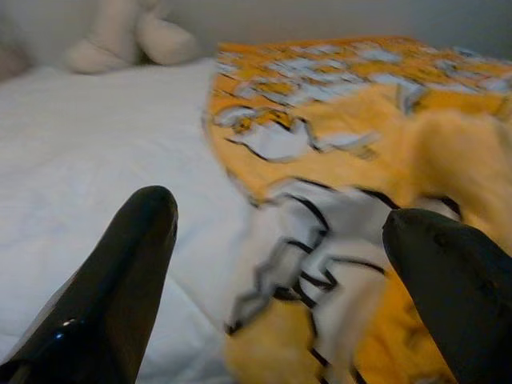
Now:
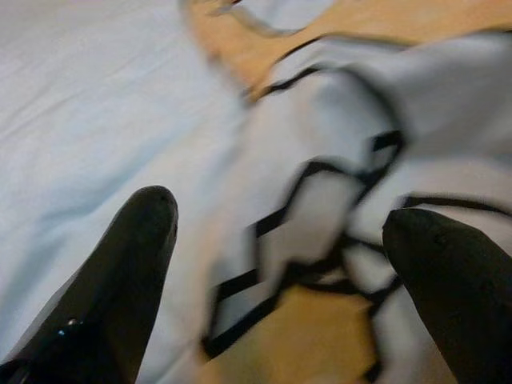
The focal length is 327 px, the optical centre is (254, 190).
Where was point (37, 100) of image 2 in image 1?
[114, 187]
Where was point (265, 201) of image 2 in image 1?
[262, 256]
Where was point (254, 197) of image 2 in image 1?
[257, 254]
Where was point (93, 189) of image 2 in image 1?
hidden
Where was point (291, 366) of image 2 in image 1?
[271, 332]
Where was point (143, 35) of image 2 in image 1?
[180, 146]
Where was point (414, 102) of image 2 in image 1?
[329, 216]
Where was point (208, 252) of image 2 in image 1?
[232, 281]
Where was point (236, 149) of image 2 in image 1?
[245, 230]
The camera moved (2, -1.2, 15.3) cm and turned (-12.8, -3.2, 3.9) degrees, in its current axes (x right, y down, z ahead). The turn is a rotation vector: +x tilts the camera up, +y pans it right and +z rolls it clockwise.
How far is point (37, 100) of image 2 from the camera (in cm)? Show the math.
In image 1: (114, 187)
Lens distortion: small
With the camera's turn undone = (114, 187) rotated by (12.8, 3.2, -3.9) degrees = (130, 123)
Parallax in x = 130 - 37 = 93 px
Pixels from centre = 130 - 254 = -124 px
Depth = (focal length × move right - pixels from centre × move ahead) / parallax = (327 × 2 - (-124) × 15.3) / 93 = (654 - (-1897.2)) / 93 = 2551.2 / 93 = 27.4 cm
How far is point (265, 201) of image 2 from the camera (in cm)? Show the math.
In image 1: (262, 256)
Lens distortion: small
With the camera's turn undone = (262, 256) rotated by (12.8, 3.2, -3.9) degrees = (282, 181)
Parallax in y = 181 - 201 = -20 px
Pixels from centre = 181 - 190 = -9 px
Depth = (focal length × move down - pixels from centre × move ahead) / parallax = (327 × (-1.2) - (-9) × 15.3) / (-20) = (-392.4 - (-137.7)) / (-20) = -254.7 / (-20) = 12.7 cm
